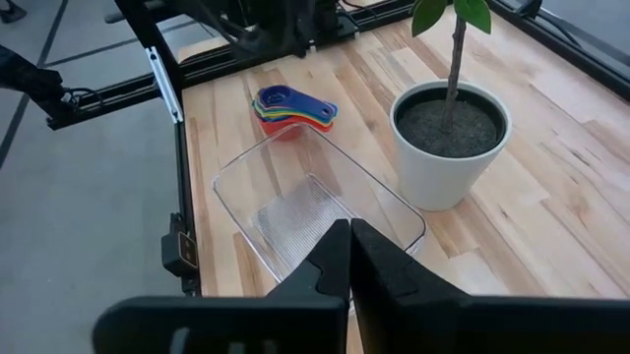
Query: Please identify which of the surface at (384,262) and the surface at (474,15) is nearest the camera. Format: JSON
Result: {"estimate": "surface at (384,262)"}
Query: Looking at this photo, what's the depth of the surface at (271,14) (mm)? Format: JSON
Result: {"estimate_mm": 428}
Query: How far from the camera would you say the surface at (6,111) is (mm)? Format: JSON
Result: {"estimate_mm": 2292}
